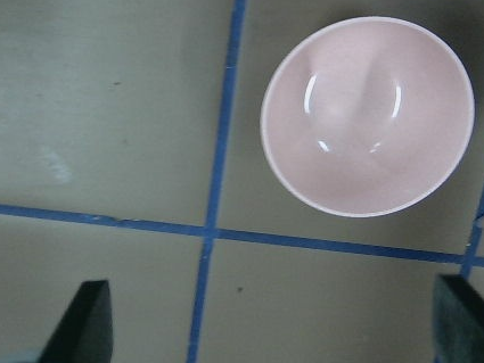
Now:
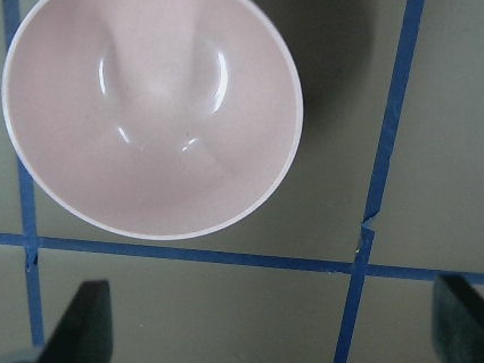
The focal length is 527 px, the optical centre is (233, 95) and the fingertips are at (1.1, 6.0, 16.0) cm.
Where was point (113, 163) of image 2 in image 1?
[304, 161]
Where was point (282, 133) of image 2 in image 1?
[445, 147]
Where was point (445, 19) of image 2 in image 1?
out of view
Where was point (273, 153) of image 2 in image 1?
[433, 164]
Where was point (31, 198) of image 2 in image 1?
[217, 197]
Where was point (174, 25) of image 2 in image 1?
[356, 64]
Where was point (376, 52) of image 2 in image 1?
out of view
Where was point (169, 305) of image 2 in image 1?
[311, 290]
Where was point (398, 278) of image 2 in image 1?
out of view
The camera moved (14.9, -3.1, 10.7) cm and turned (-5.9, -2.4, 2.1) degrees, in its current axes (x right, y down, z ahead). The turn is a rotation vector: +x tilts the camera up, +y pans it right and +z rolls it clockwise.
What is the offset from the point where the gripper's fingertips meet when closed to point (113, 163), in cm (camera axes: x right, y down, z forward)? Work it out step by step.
In image 1: (304, 161)
Lens distortion: small
Without the rotation = (304, 161) rotated by (5.9, 2.4, -2.1) degrees = (327, 104)
Disparity in x = 327 − 113 = 214 px
Pixels from centre = 327 − 233 = 94 px
Depth = (focal length × move right − pixels from centre × move ahead) ÷ disparity = (527 × 14.9 − 94 × 10.7) ÷ 214 = (7852.3 − 1005.8) ÷ 214 = 6846.5 ÷ 214 = 32.0 cm
Right of the camera = (x − centre x) × depth ÷ focal length = (113 − 233) × 32.0 ÷ 527 = -7.3 cm
Down from the camera = (y − centre y) × depth ÷ focal length = (163 − 95) × 32.0 ÷ 527 = 4.1 cm
From the fingertips = (right, down, depth) − fingertips = (-7.3, 4.1, 32.0) − (1.1, 6.0, 16.0) = (-8.4, -1.9, 16.0) cm
Is that point where the fingertips would close? no
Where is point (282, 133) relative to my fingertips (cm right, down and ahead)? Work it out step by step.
In image 1: (445, 147)
Lens distortion: small
Without the rotation = (445, 147) rotated by (5.9, 2.4, -2.1) degrees = (471, 85)
Disparity in x = 471 − 282 = 189 px
Pixels from centre = 471 − 233 = 238 px
Depth = (focal length × move right − pixels from centre × move ahead) ÷ disparity = (527 × 14.9 − 238 × 10.7) ÷ 189 = (7852.3 − 2546.6) ÷ 189 = 5305.7 ÷ 189 = 28.1 cm
Right of the camera = (x − centre x) × depth ÷ focal length = (282 − 233) × 28.1 ÷ 527 = 2.6 cm
Down from the camera = (y − centre y) × depth ÷ focal length = (133 − 95) × 28.1 ÷ 527 = 2.0 cm
From the fingertips = (right, down, depth) − fingertips = (2.6, 2.0, 28.1) − (1.1, 6.0, 16.0) = (1.5, -4.0, 12.1) cm
Is that point where the fingertips would close? no
